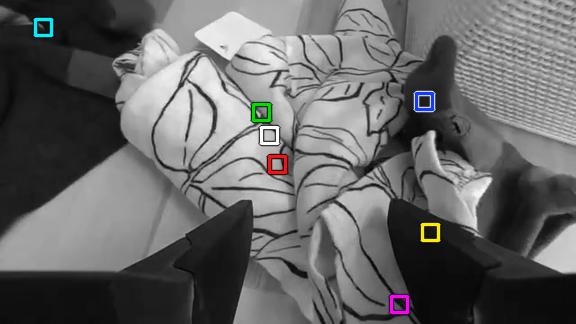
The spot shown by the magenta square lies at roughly 3.9 inches from the camera.
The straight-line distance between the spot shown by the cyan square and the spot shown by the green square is 5.3 inches.
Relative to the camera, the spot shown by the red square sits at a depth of 5.4 inches.
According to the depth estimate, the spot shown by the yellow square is 3.1 inches from the camera.
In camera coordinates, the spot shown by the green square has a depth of 5.7 inches.
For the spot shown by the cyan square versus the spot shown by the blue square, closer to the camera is the spot shown by the blue square.
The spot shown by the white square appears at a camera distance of 5.5 inches.
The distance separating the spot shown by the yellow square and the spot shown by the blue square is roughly 2.9 inches.
